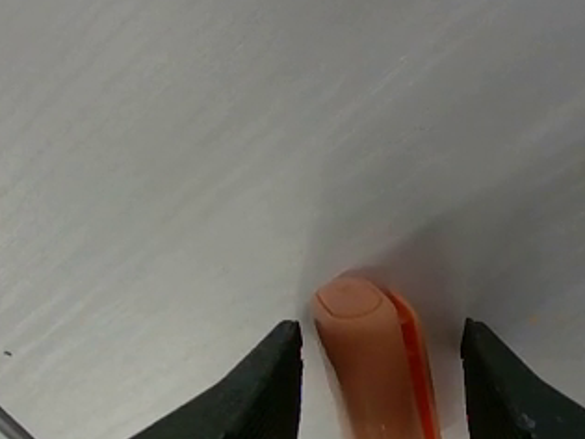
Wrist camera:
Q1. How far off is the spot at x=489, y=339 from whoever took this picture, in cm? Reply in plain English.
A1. The spot at x=489, y=339 is at a depth of 13.0 centimetres.

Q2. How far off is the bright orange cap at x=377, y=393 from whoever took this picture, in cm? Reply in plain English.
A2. The bright orange cap at x=377, y=393 is at a depth of 13.5 centimetres.

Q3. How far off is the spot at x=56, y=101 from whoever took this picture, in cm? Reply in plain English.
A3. The spot at x=56, y=101 is at a depth of 14.9 centimetres.

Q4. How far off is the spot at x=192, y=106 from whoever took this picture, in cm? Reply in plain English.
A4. The spot at x=192, y=106 is at a depth of 14.3 centimetres.

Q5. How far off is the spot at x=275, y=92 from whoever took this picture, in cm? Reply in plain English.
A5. The spot at x=275, y=92 is at a depth of 13.8 centimetres.

